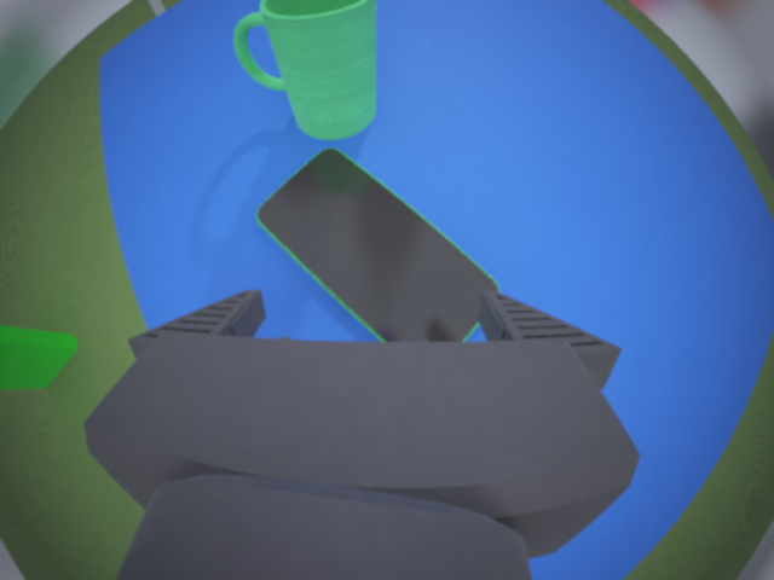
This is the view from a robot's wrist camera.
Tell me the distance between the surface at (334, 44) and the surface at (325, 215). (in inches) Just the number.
4.2

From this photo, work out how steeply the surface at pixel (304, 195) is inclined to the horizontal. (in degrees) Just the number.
0

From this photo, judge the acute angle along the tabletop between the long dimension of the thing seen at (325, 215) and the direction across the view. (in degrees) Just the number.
43

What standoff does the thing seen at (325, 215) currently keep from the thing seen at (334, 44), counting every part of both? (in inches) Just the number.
0.5

